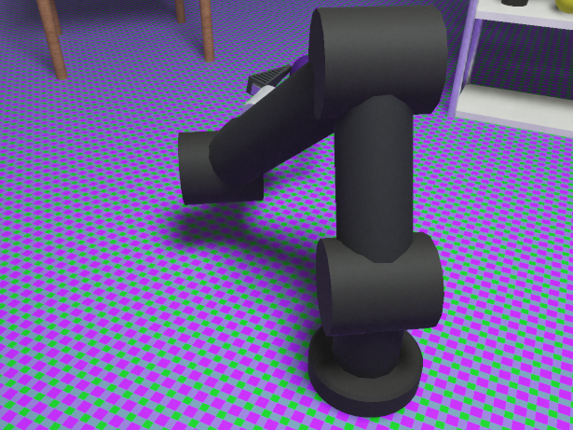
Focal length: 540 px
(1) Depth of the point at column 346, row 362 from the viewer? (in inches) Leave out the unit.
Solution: 22.7
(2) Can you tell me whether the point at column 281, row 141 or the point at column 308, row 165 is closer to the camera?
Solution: point at column 281, row 141
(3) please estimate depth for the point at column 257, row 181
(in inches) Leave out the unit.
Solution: 27.8
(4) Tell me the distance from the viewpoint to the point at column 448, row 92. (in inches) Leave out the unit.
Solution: 51.7
